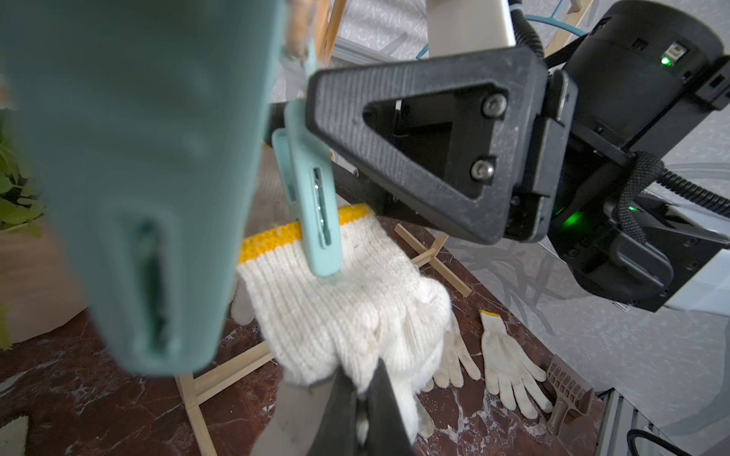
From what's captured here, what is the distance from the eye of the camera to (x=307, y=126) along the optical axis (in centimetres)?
6.8

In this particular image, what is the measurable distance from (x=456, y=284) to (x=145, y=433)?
2.102ft

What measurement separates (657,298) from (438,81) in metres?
0.205

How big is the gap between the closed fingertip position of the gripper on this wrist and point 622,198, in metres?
0.178

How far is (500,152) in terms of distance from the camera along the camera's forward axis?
89mm

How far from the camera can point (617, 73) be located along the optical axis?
133 mm

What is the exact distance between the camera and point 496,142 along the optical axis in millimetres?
88

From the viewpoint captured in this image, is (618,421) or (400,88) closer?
(400,88)

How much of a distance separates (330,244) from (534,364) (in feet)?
2.248

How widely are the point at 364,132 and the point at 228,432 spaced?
409 millimetres

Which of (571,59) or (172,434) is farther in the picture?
(172,434)

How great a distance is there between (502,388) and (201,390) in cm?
52.4

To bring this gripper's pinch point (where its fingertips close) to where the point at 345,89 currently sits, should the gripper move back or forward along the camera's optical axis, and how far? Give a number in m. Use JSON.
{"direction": "back", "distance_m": 0.027}

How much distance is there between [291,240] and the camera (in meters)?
0.091

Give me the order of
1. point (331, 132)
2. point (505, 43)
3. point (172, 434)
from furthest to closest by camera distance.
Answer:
point (172, 434) → point (505, 43) → point (331, 132)

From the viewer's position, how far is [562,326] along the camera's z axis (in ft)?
2.221

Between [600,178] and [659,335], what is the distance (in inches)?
25.94

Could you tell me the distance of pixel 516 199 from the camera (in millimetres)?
105

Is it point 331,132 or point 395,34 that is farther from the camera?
point 395,34

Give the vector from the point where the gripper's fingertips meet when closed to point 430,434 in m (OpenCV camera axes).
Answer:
(0.104, 0.252, 0.304)

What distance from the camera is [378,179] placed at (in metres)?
0.079

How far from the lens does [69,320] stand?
0.354 m

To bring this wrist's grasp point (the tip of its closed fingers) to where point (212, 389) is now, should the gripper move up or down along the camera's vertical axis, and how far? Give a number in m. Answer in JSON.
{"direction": "down", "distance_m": 0.151}

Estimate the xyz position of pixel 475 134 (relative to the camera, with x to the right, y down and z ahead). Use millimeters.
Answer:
(40, -31, 92)

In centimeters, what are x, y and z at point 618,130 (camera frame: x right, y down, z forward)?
(14.0, -5.0, 14.1)

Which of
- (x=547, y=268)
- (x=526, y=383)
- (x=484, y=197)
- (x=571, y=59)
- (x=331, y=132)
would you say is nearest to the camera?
(x=331, y=132)

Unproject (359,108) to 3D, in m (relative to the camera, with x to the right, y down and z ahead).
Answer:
(-0.001, -0.031, 0.071)
